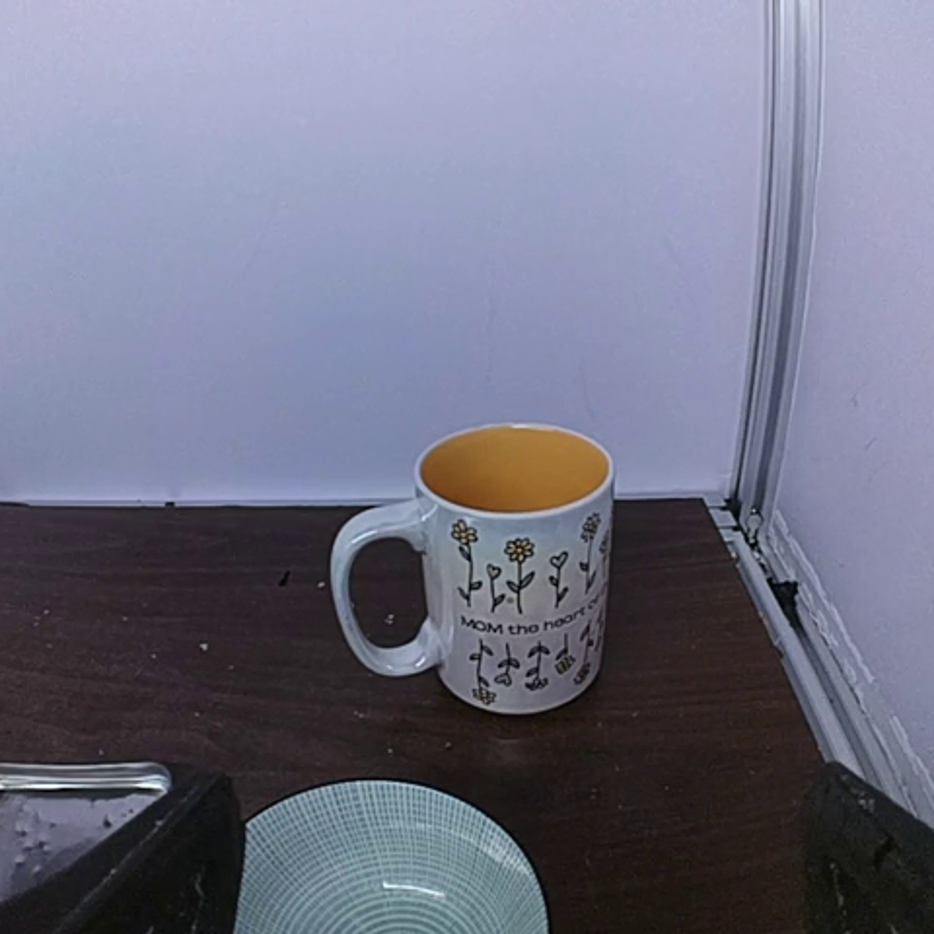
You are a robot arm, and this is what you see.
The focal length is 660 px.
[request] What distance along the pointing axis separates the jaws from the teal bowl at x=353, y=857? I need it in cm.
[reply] That'd be 6.5 cm.
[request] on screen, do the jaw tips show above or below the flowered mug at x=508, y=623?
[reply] In the picture, the jaw tips are below the flowered mug at x=508, y=623.
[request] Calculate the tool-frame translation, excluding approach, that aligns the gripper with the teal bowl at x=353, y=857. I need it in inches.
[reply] In the tool frame, pointing the fingers straight at the teal bowl at x=353, y=857 calls for a shift of 2.2 in to the left and 4.8 in down.
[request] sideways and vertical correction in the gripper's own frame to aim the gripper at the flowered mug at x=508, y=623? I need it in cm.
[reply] To line the gripper up with the flowered mug at x=508, y=623 in its own frame, it should move 0.2 cm to the left and 8.4 cm down.
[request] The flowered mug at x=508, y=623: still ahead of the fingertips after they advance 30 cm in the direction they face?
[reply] Nope.
